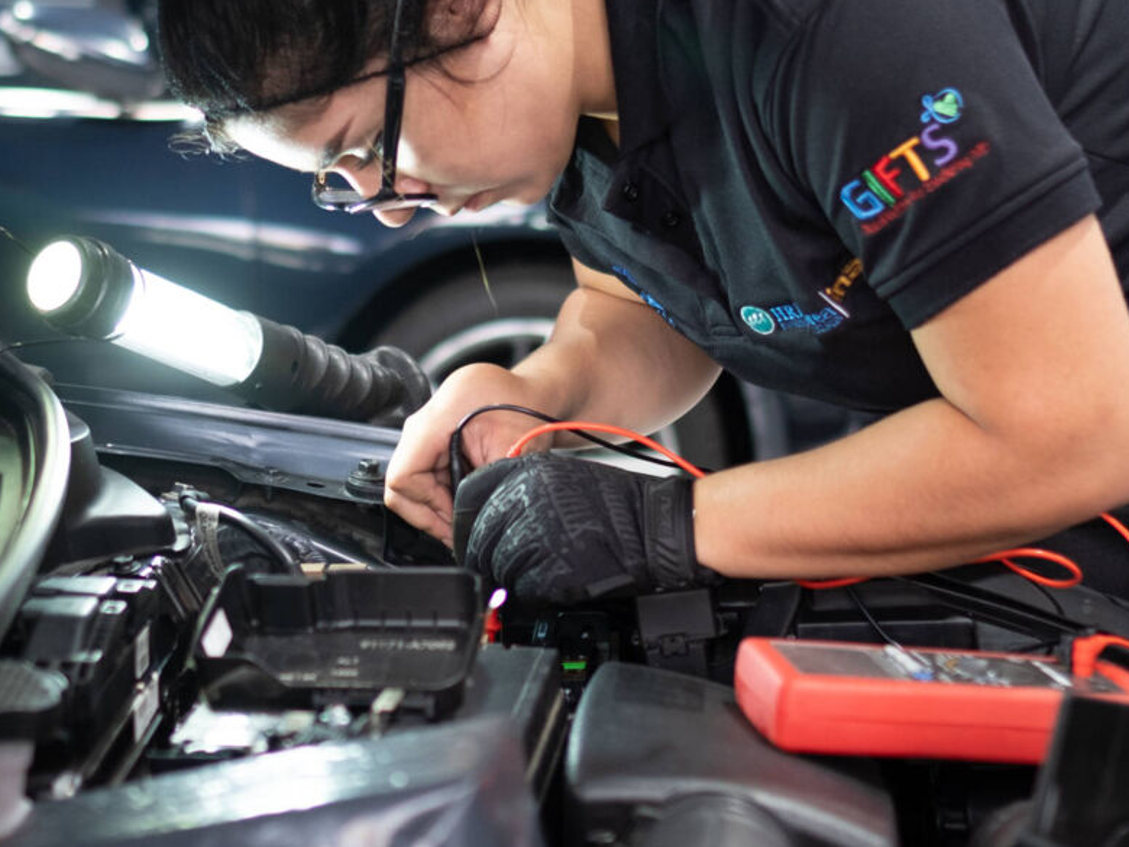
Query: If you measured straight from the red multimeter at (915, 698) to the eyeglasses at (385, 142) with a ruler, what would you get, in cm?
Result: 37.5 centimeters
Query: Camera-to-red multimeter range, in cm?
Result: 100.4 centimeters
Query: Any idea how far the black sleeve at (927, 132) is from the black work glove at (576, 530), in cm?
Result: 27.2 centimeters
